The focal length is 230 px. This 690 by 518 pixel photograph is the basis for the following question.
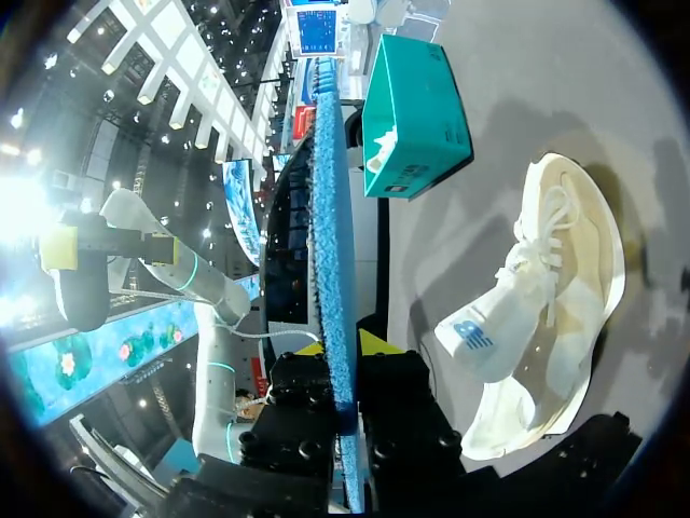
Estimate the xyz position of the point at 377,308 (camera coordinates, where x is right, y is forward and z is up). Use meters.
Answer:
(0.334, 2.653, -0.709)

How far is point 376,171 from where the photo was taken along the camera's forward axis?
0.60 meters

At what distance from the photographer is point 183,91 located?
12.427 ft

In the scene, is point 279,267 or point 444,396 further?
point 279,267

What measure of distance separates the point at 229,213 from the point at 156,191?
278.1cm

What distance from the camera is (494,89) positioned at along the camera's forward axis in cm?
22.9

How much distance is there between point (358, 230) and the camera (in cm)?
262.3

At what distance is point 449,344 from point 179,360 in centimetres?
689.2

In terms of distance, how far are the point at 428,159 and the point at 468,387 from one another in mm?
421

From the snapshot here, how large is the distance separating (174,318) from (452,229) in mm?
6507

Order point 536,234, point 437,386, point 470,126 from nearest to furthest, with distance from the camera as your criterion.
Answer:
point 536,234 < point 470,126 < point 437,386

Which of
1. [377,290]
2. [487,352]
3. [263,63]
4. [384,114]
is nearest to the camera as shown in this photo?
[487,352]

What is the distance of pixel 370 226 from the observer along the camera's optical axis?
2.65m

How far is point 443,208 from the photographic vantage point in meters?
0.46

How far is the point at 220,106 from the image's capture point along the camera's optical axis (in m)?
5.50

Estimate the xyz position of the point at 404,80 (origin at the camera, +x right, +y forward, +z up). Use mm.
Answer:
(98, 318, 299)

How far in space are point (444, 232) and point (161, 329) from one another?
6.27m

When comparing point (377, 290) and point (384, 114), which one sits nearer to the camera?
point (384, 114)

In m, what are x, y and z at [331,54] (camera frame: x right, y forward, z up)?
(-0.601, 5.480, 6.362)

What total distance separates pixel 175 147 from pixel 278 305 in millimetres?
5303

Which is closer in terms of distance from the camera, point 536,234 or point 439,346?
point 536,234

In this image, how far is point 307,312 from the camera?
2656 millimetres

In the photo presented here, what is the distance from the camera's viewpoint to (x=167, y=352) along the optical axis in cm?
394.6
